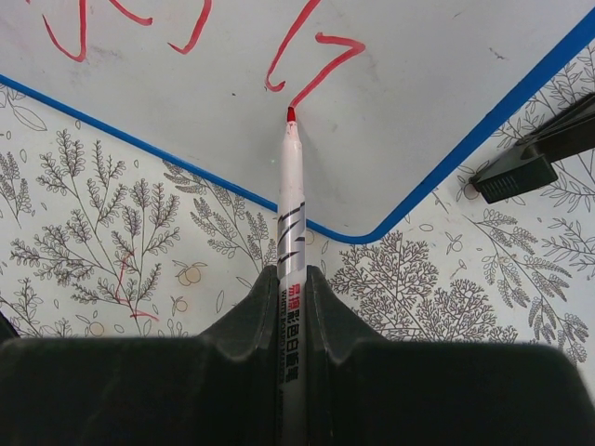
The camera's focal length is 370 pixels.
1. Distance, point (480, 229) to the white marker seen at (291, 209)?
approx. 0.124 m
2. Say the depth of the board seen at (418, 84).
approx. 0.112 m
